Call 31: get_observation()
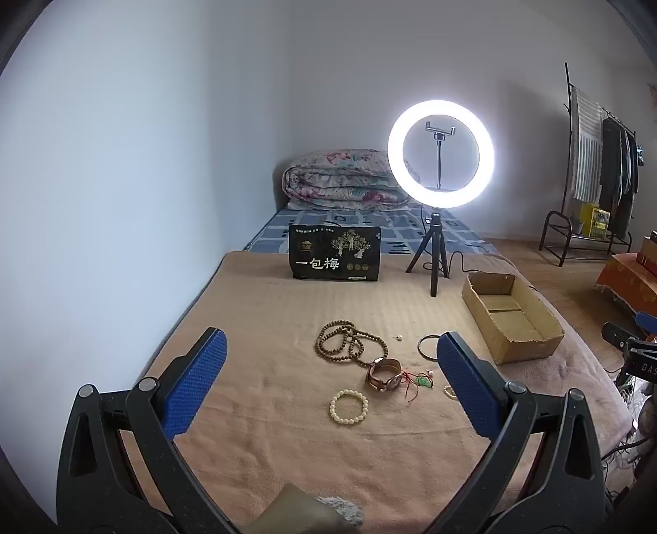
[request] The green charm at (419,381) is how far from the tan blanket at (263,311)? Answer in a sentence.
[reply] The distance separating the tan blanket at (263,311) and the green charm at (419,381) is roughly 35.7cm.
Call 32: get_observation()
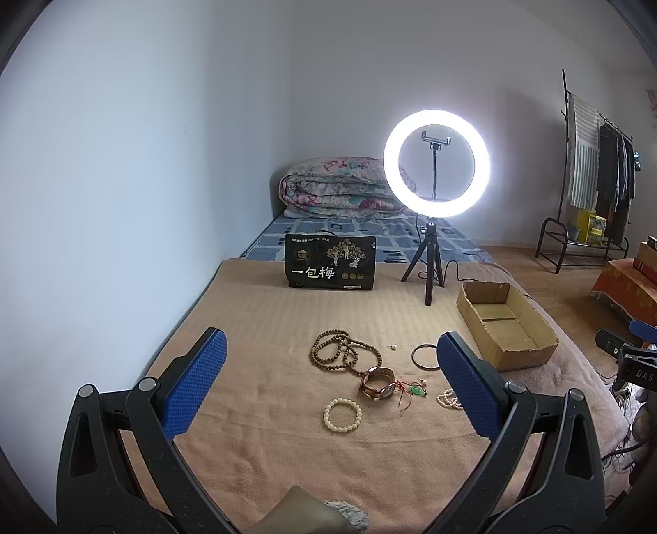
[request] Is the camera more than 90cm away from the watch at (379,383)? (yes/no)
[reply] no
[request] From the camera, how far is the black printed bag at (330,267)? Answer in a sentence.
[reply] The distance from the camera to the black printed bag at (330,267) is 65.9cm.
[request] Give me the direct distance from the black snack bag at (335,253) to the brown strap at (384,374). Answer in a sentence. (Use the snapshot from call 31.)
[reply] A straight line from the black snack bag at (335,253) to the brown strap at (384,374) would be 34.5cm long.
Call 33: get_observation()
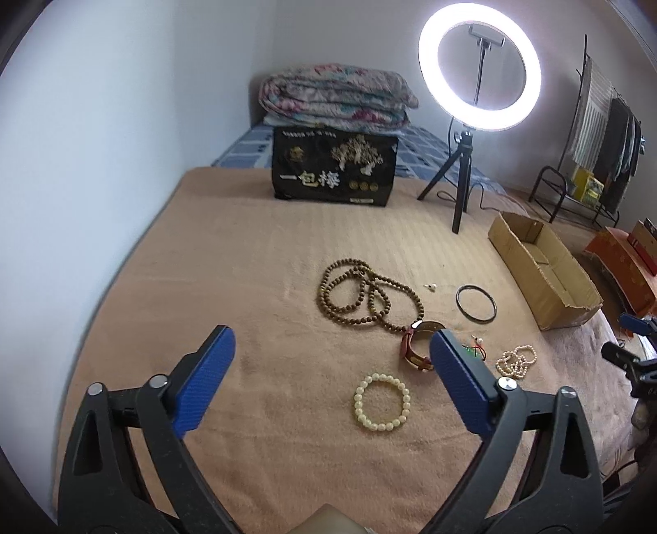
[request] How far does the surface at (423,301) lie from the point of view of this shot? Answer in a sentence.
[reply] As far as I can tell, the surface at (423,301) is 31.8cm from the camera.
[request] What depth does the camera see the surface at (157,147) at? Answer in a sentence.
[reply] The range from the camera to the surface at (157,147) is 38.0cm.
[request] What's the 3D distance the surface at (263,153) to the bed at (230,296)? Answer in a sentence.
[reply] The actual distance between the surface at (263,153) and the bed at (230,296) is close to 60.6cm.
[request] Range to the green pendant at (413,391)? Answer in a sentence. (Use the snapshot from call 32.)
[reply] From where the picture was taken, the green pendant at (413,391) is about 36.5cm away.
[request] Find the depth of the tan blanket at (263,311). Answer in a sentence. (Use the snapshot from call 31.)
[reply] From where the picture was taken, the tan blanket at (263,311) is about 54.7cm away.
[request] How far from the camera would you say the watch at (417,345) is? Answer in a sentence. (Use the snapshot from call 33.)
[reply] The camera's distance to the watch at (417,345) comes out to 26.7cm.
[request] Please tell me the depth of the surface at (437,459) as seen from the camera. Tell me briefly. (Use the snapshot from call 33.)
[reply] From the lens, the surface at (437,459) is about 16.7cm away.
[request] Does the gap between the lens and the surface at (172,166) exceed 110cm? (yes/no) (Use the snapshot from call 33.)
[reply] no
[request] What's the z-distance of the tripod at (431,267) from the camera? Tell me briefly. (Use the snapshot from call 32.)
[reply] The tripod at (431,267) appears at a camera distance of 60.9cm.
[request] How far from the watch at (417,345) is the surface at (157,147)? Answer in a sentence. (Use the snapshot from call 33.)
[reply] Between the surface at (157,147) and the watch at (417,345), the distance is 55.6cm.
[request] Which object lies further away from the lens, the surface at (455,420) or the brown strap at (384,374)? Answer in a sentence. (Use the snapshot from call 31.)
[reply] For the surface at (455,420) versus the brown strap at (384,374), the deeper object is the brown strap at (384,374).
